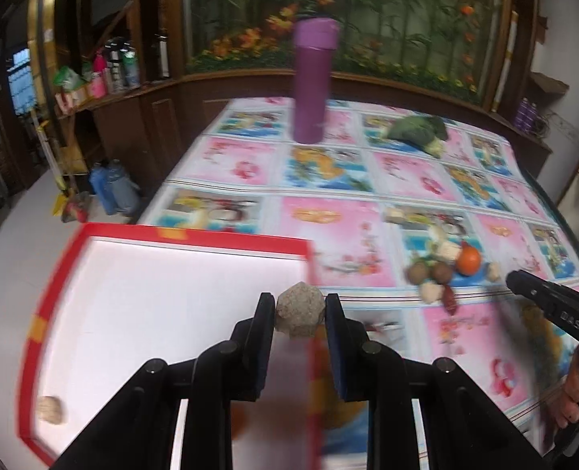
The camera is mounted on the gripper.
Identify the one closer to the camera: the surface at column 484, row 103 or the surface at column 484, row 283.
surface at column 484, row 283

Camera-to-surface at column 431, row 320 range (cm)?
19.6

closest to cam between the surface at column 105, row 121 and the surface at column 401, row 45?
surface at column 401, row 45

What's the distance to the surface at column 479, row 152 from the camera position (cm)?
45.4

